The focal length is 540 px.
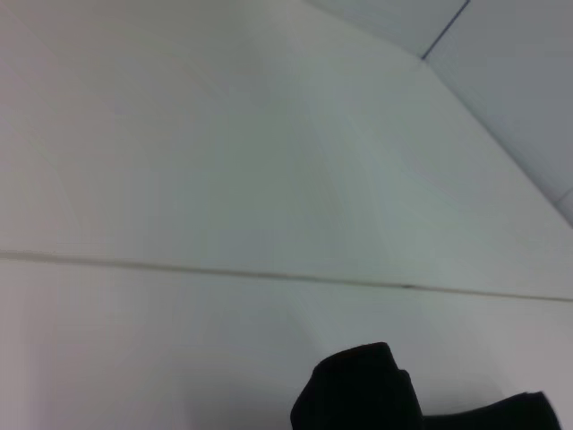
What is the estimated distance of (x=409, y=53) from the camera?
1.023m

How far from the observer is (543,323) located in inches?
20.70

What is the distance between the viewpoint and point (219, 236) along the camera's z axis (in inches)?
13.77

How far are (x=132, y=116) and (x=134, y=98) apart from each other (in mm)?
24

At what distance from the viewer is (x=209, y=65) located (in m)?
0.529

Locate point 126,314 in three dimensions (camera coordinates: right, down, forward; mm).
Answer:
(-76, 48, 270)

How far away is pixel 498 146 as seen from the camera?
888mm

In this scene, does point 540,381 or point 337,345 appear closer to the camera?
point 337,345

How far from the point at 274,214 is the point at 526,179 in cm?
58.7

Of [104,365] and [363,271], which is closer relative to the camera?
[104,365]

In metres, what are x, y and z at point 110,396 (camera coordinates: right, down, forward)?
(-0.073, 0.077, 0.237)

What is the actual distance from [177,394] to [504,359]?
0.292m

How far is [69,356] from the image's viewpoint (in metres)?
0.239

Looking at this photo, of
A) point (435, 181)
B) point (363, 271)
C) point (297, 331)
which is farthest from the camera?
point (435, 181)

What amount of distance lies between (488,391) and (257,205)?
213mm

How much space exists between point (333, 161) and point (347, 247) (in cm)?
12.4

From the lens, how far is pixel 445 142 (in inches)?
29.72

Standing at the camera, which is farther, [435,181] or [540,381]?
[435,181]

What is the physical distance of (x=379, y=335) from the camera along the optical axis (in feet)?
1.213

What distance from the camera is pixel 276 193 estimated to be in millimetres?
426

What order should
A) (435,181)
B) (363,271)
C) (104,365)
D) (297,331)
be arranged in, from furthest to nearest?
(435,181) → (363,271) → (297,331) → (104,365)

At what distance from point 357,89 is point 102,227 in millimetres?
493

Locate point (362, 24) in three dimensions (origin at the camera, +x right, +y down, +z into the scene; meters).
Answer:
(0.140, -0.333, 0.944)
